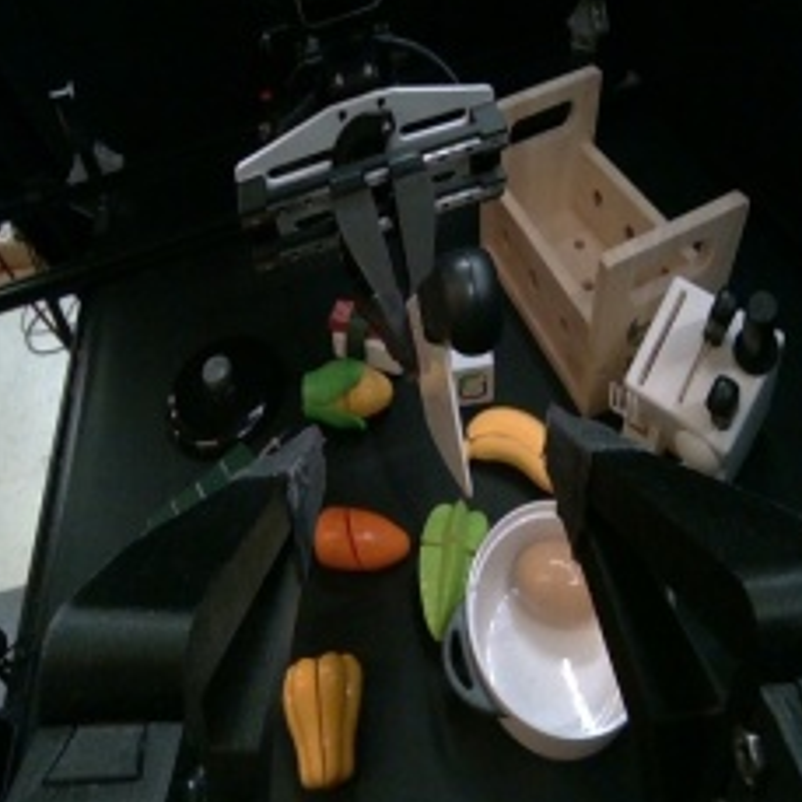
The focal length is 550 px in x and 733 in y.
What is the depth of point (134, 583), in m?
0.080
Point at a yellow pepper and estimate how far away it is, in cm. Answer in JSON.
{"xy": [320, 698], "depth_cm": 35.9}
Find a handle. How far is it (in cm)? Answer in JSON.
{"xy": [460, 670], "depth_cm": 36.6}
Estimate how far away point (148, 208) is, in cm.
76.4
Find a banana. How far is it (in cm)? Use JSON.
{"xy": [506, 436], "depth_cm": 46.3}
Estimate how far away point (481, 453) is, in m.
0.471
